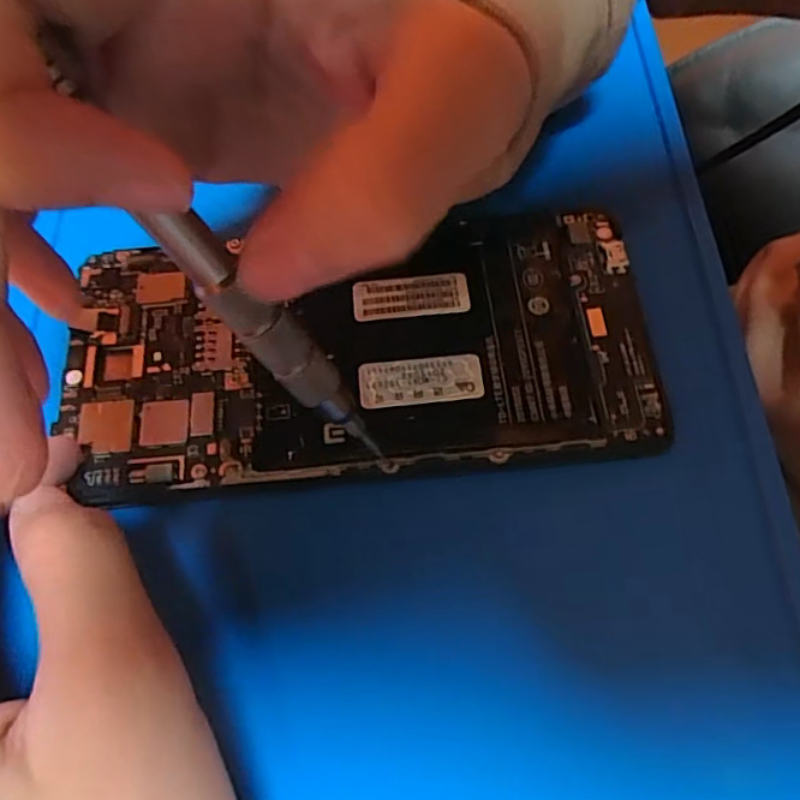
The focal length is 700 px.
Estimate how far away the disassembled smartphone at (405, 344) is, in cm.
17.6
